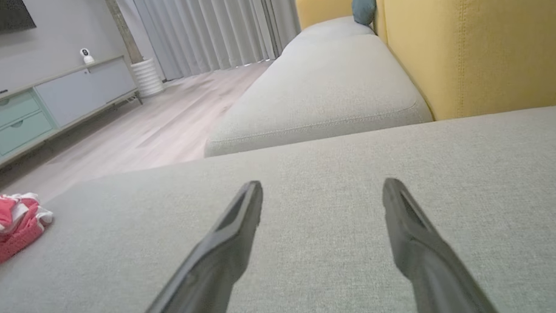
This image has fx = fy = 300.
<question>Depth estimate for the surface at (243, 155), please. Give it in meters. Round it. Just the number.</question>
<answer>0.52</answer>
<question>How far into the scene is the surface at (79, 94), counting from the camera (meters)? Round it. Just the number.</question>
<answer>2.59</answer>
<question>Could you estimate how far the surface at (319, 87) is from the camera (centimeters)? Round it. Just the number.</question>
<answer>80</answer>
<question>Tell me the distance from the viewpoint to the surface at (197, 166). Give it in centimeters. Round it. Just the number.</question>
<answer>54</answer>
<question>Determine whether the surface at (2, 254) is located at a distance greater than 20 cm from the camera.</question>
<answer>yes</answer>
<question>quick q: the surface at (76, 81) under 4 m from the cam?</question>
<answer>yes</answer>
